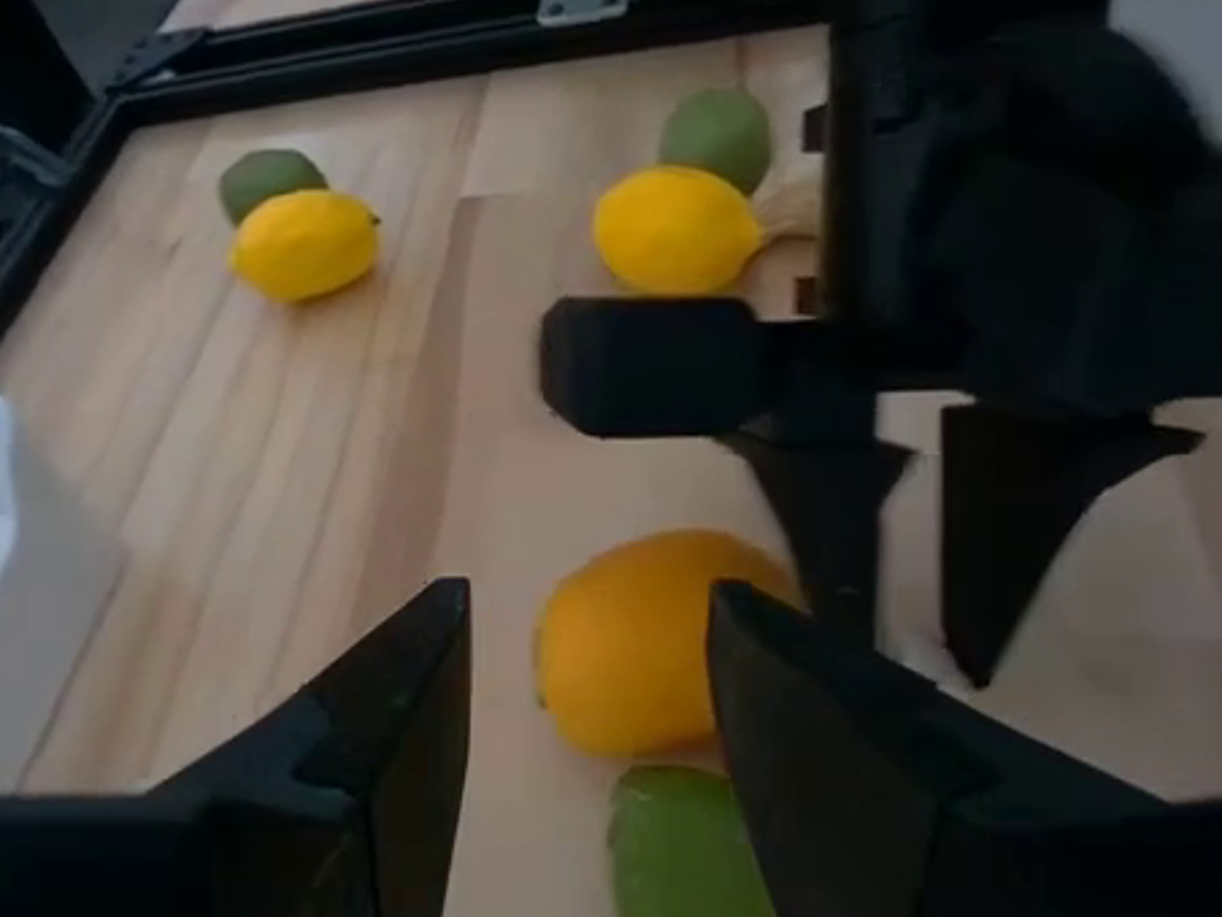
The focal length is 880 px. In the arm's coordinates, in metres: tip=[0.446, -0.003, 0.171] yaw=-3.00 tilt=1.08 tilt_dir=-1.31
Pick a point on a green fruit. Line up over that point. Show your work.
Green fruit: pixel (693, 858)
Going straight down, the gripper lands at: (682, 909)
Gap right in the image ≈ 0.004 m
Gap up in the image ≈ 0.012 m
Image right, in the arm's axes = (cos(yaw), sin(yaw)) = (cos(-3.00), sin(-3.00)) = (-0.990, -0.141)
Image up, in the arm's axes = (-sin(yaw), cos(yaw)) = (0.141, -0.990)
Move = gap right × image right + gap up × image up = 0.004 × (-0.990, -0.141) + 0.012 × (0.141, -0.990) = (-0.002, -0.012) m
New position = tip + move = (0.446, -0.003) + (-0.002, -0.012) = (0.444, -0.015) m
Distance to move = √((-0.002)² + (-0.012)²) = 0.012 m
Lined up before moving (within 0.02 m)? 0.012 < 0.02, so yes
